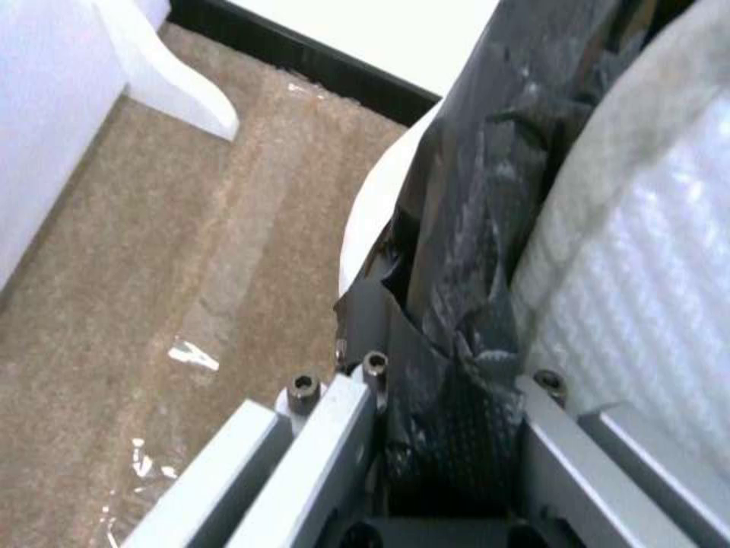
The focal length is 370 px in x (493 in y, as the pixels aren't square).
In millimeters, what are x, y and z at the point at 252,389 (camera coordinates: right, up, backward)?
(-114, -88, -379)

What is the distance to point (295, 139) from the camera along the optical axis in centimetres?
47.9

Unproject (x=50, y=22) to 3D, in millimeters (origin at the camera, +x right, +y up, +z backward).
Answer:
(-294, 176, -343)

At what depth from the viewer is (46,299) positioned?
0.373 meters

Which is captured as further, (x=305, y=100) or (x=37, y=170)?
(x=305, y=100)

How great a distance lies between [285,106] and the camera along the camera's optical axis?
1.614 feet

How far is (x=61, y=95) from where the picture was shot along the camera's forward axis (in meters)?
0.368

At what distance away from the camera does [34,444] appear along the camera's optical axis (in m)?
0.333

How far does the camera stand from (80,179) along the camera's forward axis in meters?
0.415

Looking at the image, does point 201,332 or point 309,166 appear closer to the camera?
point 201,332

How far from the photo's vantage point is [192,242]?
41.6 cm

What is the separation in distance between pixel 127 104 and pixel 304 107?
0.218 m

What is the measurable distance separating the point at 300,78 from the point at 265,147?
0.096 m

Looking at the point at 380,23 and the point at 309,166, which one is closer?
the point at 380,23

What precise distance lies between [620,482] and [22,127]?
18.53 inches

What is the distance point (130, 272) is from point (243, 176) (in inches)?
5.80

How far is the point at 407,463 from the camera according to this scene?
8.5 cm
